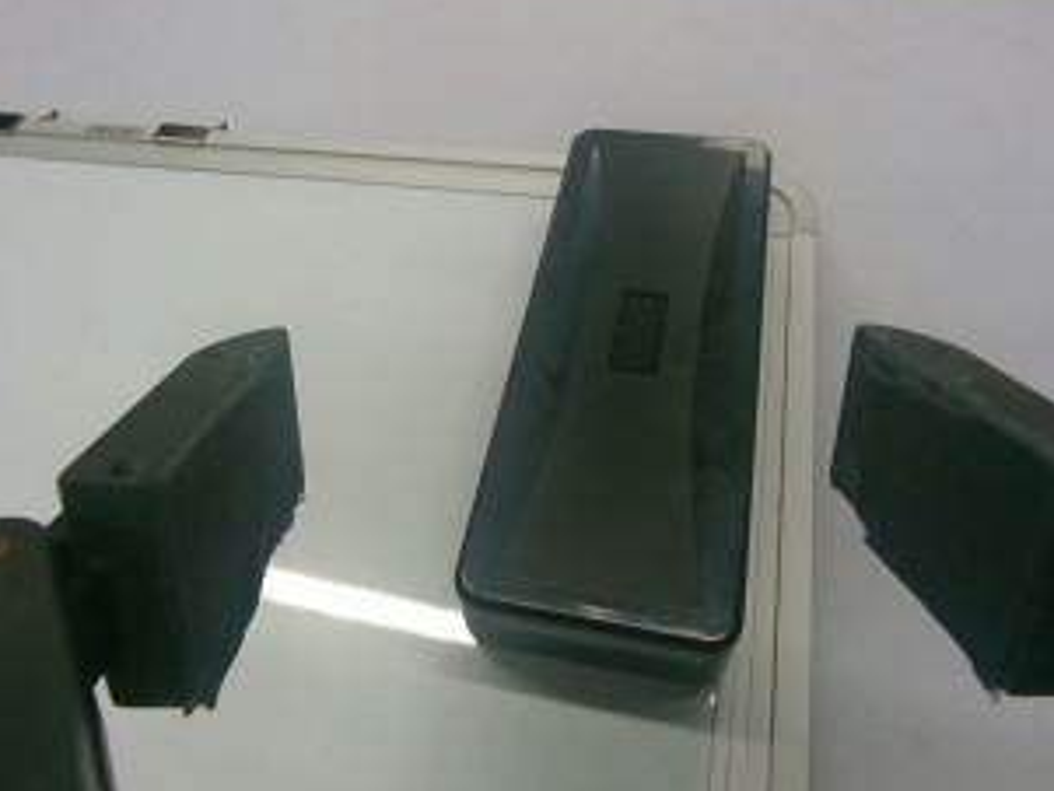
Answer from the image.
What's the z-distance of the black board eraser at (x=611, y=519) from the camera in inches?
5.4 in from the camera.
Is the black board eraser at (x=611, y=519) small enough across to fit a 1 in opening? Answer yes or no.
no
